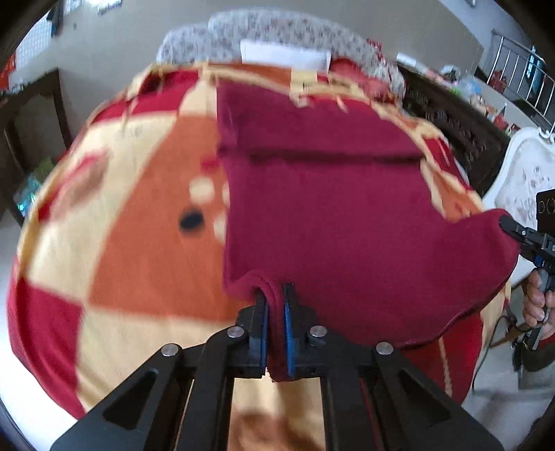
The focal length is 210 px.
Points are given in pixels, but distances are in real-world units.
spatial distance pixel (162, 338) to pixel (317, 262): 163 millimetres.
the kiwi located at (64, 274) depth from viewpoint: Can't see any kiwi.
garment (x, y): (333, 222)
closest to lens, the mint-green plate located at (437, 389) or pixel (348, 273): Not in this picture.
